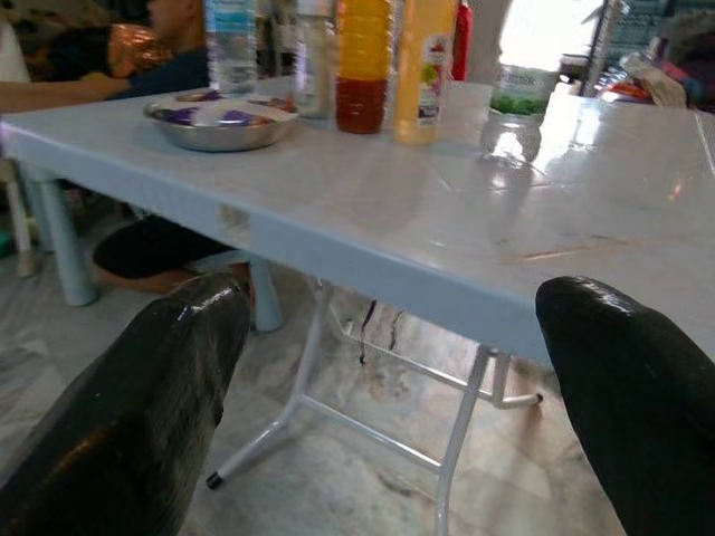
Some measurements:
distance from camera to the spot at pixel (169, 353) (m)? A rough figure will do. around 0.07 metres
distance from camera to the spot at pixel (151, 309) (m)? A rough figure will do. around 0.07 metres
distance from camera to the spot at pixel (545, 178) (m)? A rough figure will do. around 0.46 metres
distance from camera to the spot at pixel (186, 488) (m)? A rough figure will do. around 0.07 metres
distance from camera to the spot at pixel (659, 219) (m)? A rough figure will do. around 0.39 metres
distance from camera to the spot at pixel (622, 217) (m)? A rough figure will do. around 0.39 metres
